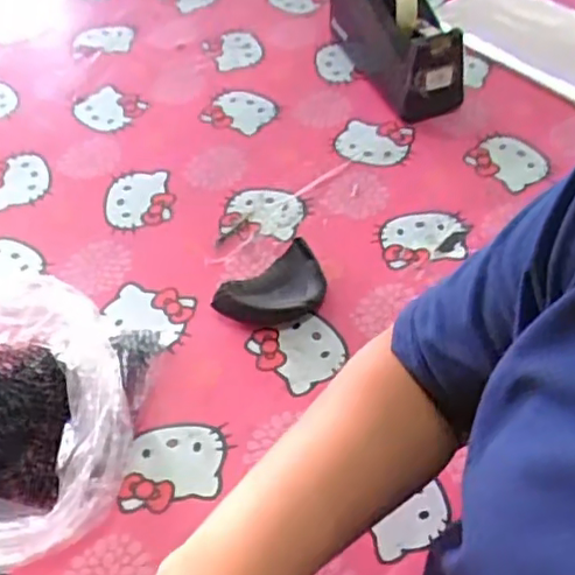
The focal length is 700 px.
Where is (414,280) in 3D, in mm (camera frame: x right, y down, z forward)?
(118, -6, 648)

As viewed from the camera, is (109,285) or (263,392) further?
(109,285)

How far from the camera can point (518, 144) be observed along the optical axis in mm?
757

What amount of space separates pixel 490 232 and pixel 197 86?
0.399m

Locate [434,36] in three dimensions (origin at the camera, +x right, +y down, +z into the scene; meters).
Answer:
(0.153, -0.261, 0.740)

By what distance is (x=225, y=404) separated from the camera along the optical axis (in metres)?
0.570

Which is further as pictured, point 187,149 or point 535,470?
point 187,149

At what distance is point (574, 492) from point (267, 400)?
0.352 meters

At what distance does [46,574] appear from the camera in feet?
1.601

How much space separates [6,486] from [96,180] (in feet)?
1.184

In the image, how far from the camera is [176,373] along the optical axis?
1.944 feet

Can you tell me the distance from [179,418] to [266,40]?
0.557 metres

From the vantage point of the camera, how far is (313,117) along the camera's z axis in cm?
79.7

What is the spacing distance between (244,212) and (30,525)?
36.6 cm

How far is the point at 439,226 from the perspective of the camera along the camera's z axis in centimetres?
68.6

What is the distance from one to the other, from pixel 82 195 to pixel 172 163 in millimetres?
101

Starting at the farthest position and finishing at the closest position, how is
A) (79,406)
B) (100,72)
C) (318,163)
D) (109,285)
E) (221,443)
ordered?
(100,72) → (318,163) → (109,285) → (221,443) → (79,406)

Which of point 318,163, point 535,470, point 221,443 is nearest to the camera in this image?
point 535,470

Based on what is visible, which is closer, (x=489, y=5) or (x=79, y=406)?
(x=79, y=406)

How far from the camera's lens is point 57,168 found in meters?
0.762

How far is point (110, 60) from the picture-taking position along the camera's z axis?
0.891m

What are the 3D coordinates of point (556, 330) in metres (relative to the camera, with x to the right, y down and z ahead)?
(0.106, 0.017, 0.276)

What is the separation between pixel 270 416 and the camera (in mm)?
563
